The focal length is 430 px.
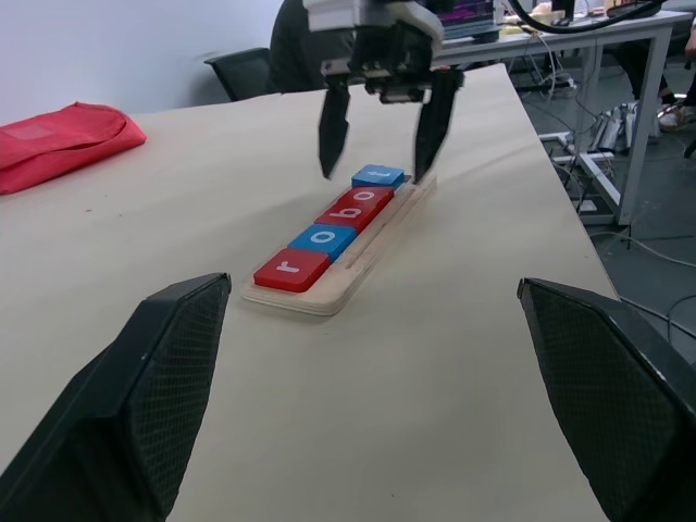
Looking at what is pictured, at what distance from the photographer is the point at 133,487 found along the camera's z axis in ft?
0.20

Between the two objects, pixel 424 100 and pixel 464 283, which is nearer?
pixel 464 283

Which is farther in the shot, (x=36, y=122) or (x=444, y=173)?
(x=36, y=122)

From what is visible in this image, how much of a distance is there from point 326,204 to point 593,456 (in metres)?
0.25

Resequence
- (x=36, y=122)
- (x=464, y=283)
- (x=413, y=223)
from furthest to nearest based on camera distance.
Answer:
(x=36, y=122)
(x=413, y=223)
(x=464, y=283)

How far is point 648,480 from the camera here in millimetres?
61

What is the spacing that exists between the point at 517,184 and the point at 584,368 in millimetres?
237

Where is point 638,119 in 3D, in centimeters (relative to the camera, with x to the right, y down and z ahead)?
(90.0, -44.7, 130.4)

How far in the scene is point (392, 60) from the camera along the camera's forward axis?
0.864ft

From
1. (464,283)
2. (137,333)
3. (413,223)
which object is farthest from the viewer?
(413,223)

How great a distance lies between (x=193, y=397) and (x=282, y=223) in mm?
227

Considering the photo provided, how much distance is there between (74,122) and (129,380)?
0.65 meters

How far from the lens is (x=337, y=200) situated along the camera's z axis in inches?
11.33

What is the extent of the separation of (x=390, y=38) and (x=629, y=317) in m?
0.23

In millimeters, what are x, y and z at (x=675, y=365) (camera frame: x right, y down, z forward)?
(48, 15, 61)

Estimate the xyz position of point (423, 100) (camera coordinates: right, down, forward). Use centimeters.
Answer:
(5.3, -11.4, 29.9)

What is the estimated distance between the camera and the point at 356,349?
6.93 inches

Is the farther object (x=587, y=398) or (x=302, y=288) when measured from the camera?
(x=302, y=288)

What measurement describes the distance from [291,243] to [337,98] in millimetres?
126

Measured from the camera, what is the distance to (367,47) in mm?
260

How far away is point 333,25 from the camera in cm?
23.1

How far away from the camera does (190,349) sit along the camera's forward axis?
0.248ft

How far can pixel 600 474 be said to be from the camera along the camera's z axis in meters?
0.07
